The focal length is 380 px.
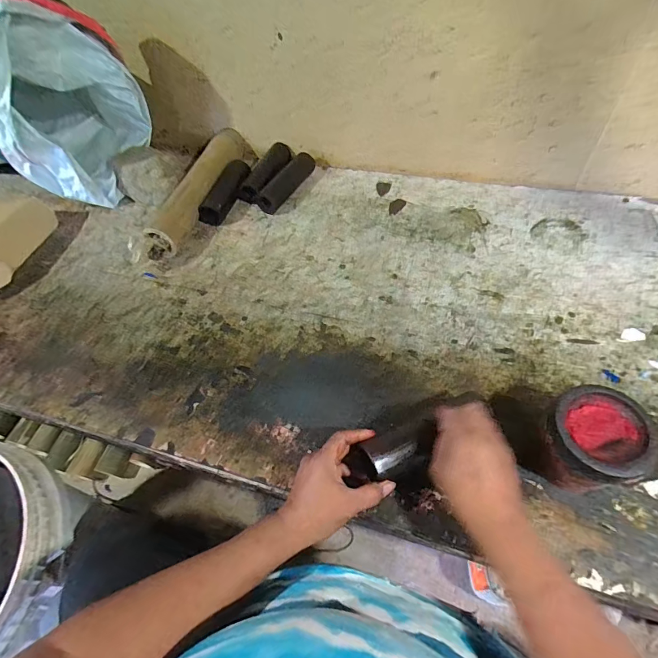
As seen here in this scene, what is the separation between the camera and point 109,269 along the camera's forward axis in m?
0.767

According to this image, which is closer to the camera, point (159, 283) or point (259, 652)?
point (259, 652)

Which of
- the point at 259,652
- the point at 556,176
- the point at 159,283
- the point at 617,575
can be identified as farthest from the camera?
the point at 556,176

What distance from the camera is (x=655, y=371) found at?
56.8 centimetres

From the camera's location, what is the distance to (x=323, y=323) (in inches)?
25.87

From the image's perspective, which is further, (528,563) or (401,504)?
(401,504)

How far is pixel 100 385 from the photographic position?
614 mm

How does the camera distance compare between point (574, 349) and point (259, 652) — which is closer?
point (259, 652)

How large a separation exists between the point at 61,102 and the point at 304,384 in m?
0.969

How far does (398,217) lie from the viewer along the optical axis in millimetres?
815

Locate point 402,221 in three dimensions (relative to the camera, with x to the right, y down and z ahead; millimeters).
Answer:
(156, -228, 807)

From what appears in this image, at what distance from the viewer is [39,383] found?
0.624 metres

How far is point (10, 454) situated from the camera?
62.5cm

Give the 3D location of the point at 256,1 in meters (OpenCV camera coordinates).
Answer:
(-0.138, -0.622, 0.724)

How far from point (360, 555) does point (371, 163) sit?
3.128 ft

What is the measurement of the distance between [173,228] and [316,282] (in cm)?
33.9

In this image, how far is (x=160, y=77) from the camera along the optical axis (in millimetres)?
928

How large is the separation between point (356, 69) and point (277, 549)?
2.799ft

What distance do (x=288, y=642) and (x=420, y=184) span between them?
33.69 inches

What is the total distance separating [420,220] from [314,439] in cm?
51.4

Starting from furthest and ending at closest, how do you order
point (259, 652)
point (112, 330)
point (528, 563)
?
point (112, 330), point (528, 563), point (259, 652)

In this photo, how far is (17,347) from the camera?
676mm

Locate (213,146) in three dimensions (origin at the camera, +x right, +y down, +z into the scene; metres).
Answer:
(-0.269, -0.428, 0.889)
